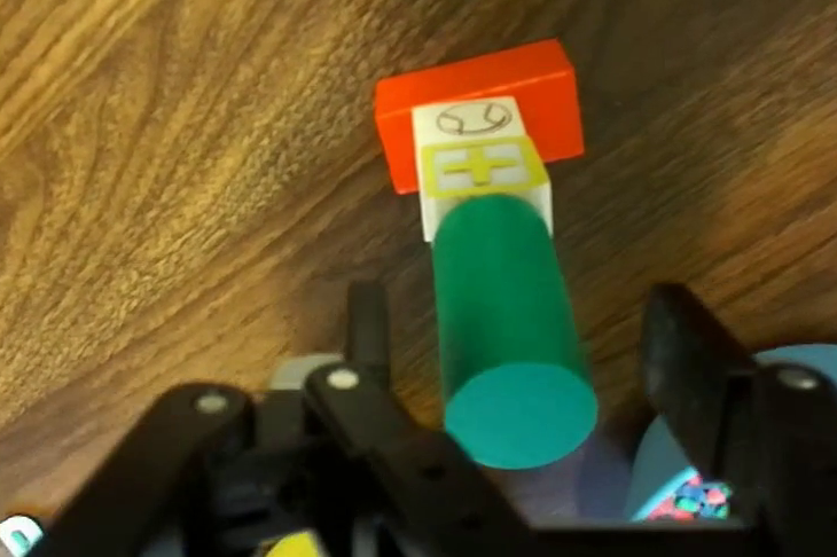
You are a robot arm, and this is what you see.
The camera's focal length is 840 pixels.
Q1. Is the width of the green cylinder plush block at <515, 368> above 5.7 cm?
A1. Nope

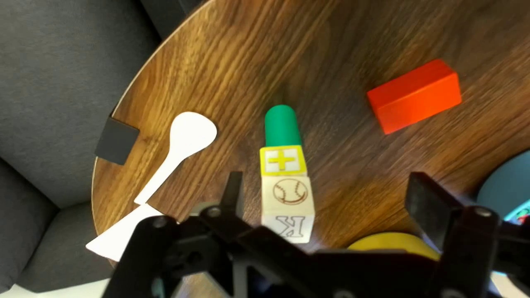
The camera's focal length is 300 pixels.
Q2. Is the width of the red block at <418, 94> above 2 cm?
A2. Yep

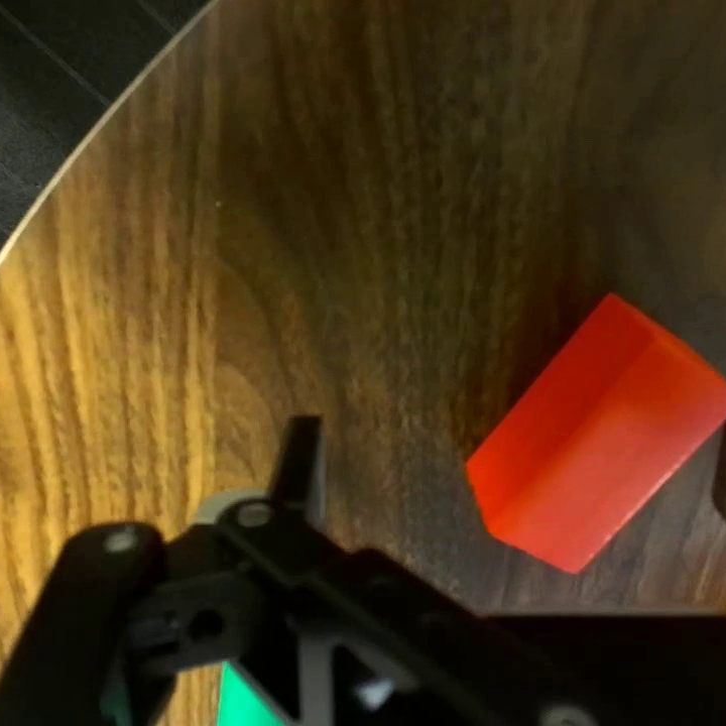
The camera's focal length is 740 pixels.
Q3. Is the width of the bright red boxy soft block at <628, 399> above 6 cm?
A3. Nope

